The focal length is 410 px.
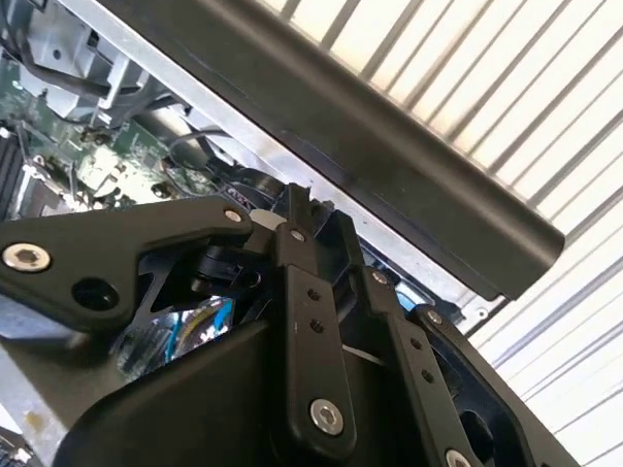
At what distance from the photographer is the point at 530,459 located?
0.264ft

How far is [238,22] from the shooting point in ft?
0.533

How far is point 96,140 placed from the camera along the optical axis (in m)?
0.380

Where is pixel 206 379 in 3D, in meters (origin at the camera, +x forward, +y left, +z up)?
(0.069, 0.018, -0.025)

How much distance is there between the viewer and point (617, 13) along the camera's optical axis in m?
0.255

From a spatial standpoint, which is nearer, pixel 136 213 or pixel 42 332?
pixel 42 332

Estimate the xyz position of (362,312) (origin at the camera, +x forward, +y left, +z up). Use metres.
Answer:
(0.113, -0.014, -0.022)

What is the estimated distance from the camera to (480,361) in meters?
0.108

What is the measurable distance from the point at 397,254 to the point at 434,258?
0.015m

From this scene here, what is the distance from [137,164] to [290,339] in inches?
13.68

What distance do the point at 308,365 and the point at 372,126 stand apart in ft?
0.369

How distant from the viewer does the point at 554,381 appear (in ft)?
1.125

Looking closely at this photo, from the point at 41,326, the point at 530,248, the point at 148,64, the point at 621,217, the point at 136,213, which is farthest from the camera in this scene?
the point at 621,217

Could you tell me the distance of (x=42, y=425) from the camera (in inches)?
2.44

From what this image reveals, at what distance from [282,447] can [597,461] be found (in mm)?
418

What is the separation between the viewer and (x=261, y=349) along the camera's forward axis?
0.266 ft

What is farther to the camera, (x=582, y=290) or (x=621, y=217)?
(x=582, y=290)

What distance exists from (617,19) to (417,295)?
22.6cm

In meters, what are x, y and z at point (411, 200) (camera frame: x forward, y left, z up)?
(0.164, -0.040, 0.013)

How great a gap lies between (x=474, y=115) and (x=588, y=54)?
0.076 m

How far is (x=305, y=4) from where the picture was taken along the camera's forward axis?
29.3cm

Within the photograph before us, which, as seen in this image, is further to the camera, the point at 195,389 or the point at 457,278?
the point at 457,278

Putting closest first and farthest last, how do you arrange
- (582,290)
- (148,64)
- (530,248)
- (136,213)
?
(136,213) < (530,248) < (148,64) < (582,290)
